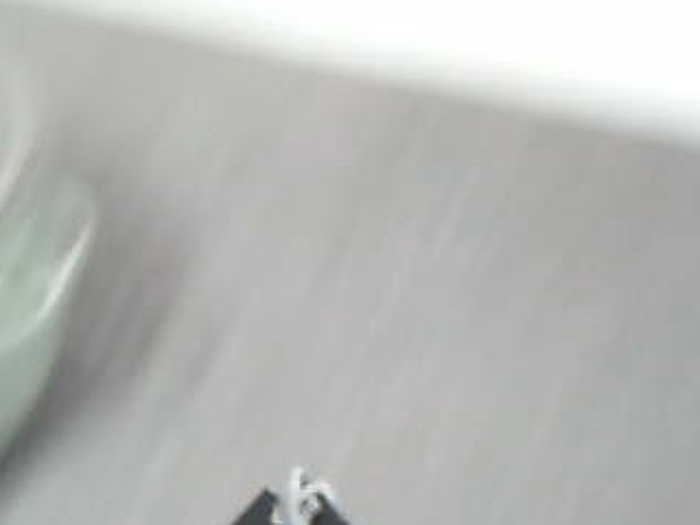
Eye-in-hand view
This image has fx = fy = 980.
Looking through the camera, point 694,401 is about 55 cm away.
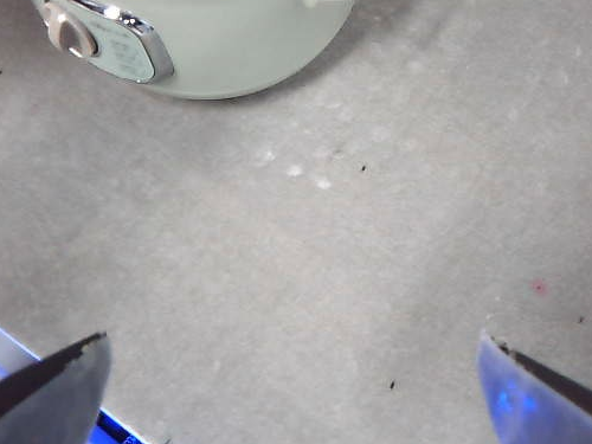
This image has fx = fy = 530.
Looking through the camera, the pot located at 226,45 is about 36 cm away.
